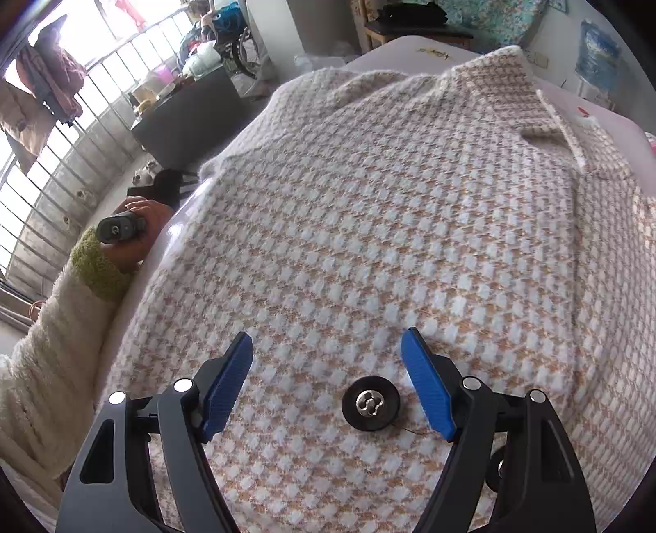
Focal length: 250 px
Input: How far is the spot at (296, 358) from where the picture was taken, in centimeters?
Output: 12.5
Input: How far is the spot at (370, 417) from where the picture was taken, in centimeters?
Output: 9.8
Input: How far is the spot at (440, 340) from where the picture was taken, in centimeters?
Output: 11.2
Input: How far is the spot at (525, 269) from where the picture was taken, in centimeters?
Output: 11.2
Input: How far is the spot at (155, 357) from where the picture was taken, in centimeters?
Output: 14.3
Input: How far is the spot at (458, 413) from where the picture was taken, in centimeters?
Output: 6.2
